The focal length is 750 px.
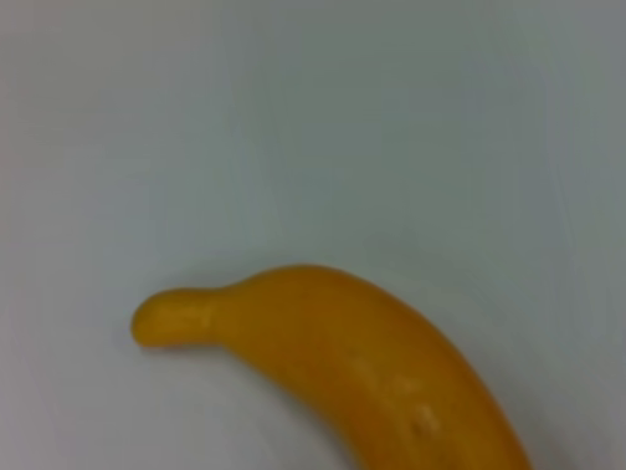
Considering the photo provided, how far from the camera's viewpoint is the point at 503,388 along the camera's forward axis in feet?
0.643

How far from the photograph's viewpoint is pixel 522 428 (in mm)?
192

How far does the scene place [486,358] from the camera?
199 mm

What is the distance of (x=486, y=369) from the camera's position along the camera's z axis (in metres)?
0.198

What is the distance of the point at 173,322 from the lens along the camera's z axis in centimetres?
19.2

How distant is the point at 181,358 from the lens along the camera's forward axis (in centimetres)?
20.3

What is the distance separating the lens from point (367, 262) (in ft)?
0.689

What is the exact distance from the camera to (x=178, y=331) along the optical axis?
19.3 cm
